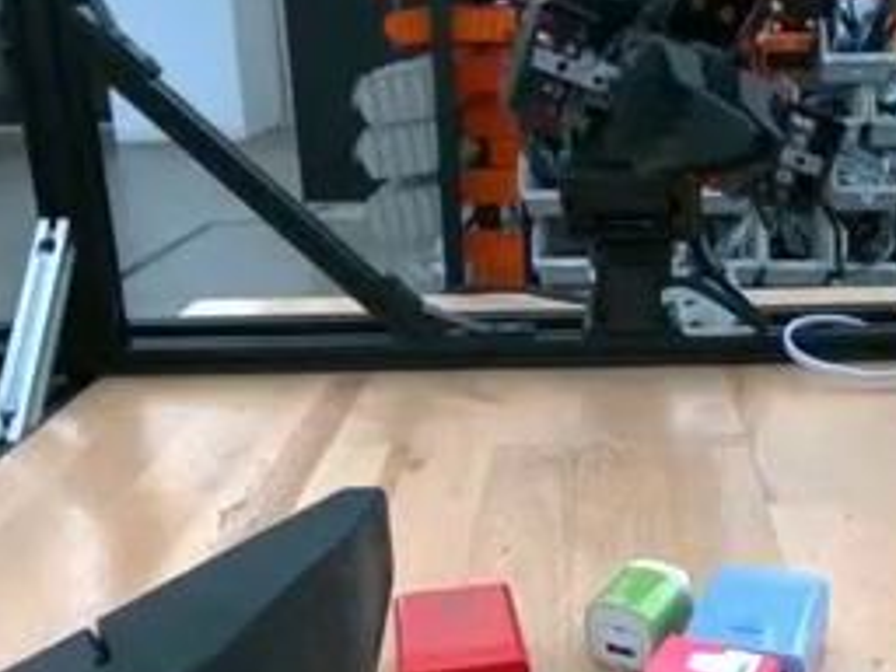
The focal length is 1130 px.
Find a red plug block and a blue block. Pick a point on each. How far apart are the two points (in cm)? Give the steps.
Red plug block: pixel (456, 635), depth: about 39.7 cm
Blue block: pixel (761, 610), depth: about 40.7 cm
Gap across the image: about 10.8 cm
Depth gap = 40.7 - 39.7 = 1.0 cm
Total distance = sqrt(gap across the image^2 + depth gap^2) = sqrt(10.8^2 + 1.0^2) = 10.8 cm
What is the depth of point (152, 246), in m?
3.660
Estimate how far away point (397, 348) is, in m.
0.742
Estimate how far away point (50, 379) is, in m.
0.719
